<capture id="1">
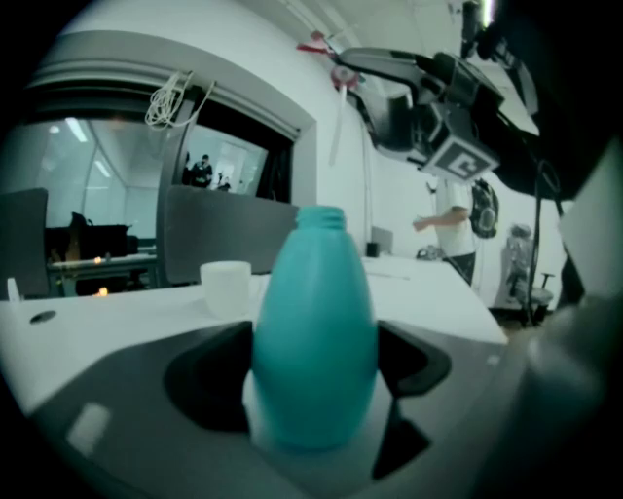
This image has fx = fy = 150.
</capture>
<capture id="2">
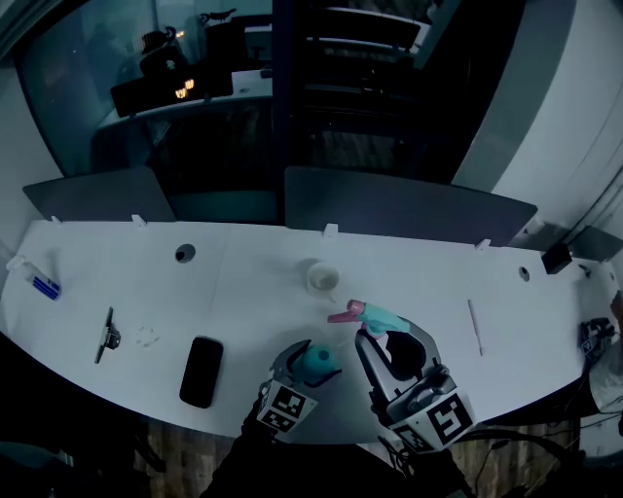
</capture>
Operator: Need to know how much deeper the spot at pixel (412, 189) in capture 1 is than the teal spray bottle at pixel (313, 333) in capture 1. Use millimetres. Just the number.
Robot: 1594
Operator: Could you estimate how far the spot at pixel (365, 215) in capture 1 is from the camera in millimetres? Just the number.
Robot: 1713
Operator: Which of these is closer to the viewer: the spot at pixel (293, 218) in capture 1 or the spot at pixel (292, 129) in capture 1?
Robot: spot at pixel (293, 218) in capture 1
